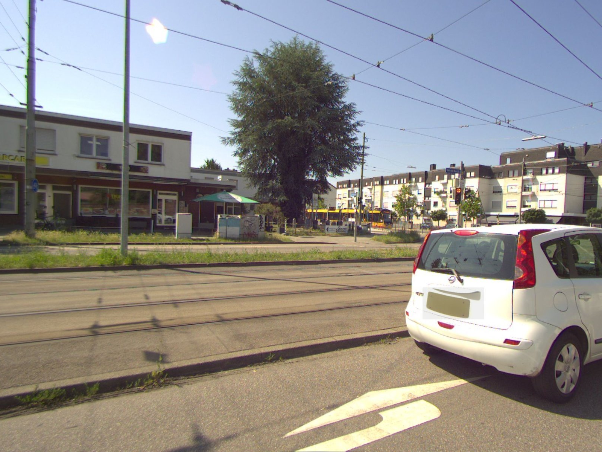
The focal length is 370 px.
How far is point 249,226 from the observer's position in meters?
23.3

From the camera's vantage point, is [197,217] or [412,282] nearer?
[412,282]

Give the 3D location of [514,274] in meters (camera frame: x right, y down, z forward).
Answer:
(1.87, 0.40, 3.14)

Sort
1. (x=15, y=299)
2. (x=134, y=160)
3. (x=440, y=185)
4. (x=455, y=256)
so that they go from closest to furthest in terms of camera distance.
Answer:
(x=455, y=256) → (x=15, y=299) → (x=134, y=160) → (x=440, y=185)

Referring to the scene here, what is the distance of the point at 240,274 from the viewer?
9225mm

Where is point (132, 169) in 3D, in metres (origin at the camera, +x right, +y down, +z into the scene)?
(-11.27, -3.65, 25.53)

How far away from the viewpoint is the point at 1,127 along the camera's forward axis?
22.4m

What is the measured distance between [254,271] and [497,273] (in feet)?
23.8

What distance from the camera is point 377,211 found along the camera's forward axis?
61.4 meters

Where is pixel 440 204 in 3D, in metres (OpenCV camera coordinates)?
(29.40, -4.28, 76.86)

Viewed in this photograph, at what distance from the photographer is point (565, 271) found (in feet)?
10.8

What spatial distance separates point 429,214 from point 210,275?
72.4 m

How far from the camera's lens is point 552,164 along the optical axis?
60959mm

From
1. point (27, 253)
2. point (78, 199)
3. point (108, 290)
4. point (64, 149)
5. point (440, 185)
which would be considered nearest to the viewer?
point (108, 290)

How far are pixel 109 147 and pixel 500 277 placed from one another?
86.9 feet

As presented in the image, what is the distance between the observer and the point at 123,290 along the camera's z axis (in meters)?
7.03

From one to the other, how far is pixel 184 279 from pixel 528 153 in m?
75.6

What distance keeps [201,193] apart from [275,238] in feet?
27.2

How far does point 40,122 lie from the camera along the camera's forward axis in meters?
23.2

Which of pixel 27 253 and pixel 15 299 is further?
pixel 27 253

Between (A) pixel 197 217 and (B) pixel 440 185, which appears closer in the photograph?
(A) pixel 197 217

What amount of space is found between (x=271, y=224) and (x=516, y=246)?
32.6 meters

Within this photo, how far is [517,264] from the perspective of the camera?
317 centimetres
